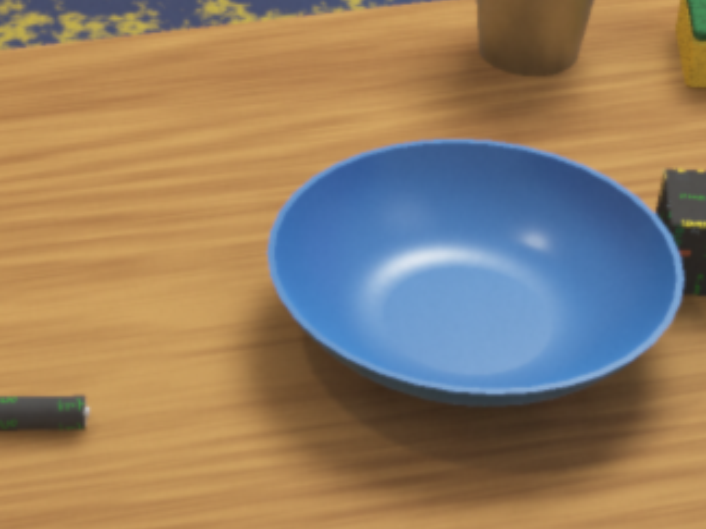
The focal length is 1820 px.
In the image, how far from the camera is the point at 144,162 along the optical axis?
0.912 meters

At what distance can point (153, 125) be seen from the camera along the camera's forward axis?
3.080 feet

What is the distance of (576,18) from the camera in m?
0.970

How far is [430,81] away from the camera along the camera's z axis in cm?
98.1

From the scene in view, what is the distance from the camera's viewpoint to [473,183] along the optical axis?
2.842 ft

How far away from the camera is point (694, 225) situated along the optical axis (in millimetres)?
820

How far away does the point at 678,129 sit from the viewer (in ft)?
3.128

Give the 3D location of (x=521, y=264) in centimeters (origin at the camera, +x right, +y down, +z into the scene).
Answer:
(7.8, 0.0, 85.1)

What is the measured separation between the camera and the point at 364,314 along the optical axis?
817 mm

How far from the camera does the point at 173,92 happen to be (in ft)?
3.162
